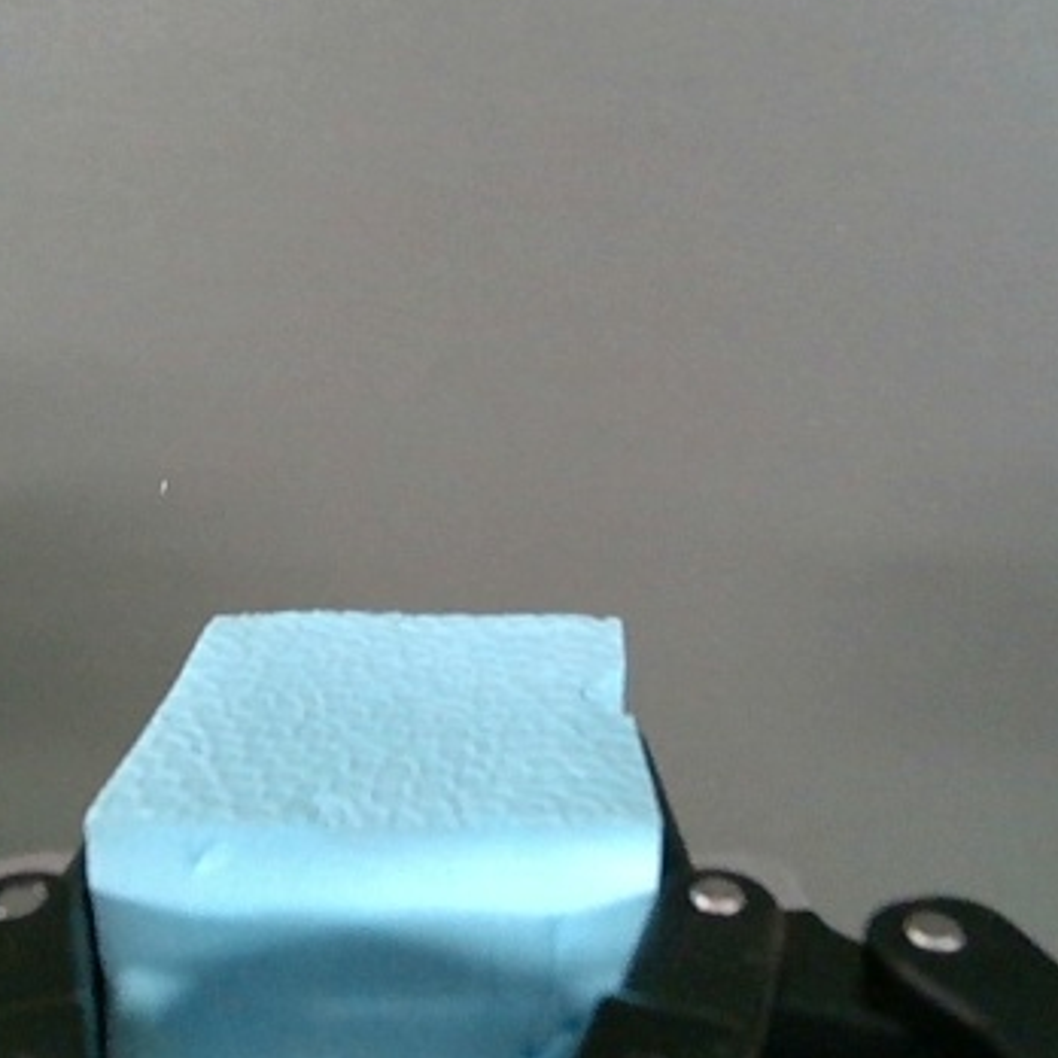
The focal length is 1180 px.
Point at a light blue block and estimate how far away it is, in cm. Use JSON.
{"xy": [375, 837], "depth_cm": 10.7}
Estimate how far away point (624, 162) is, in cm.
47.6
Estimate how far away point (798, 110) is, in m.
0.466
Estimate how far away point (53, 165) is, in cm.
49.5
